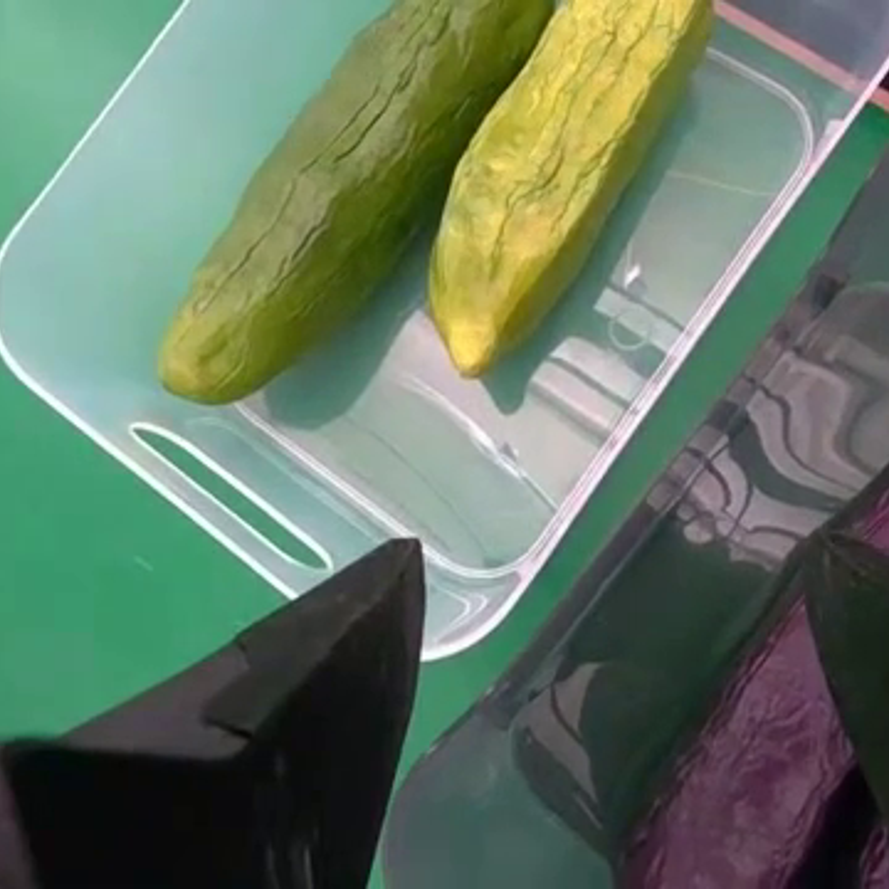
Q: is the eggplant at <729, 830> more right than the gripper fingers
Reply YES or NO.
A: YES
Q: would 20 mm of forward travel leave the gripper short of the eggplant at <729, 830>
Reply YES or NO.
A: YES
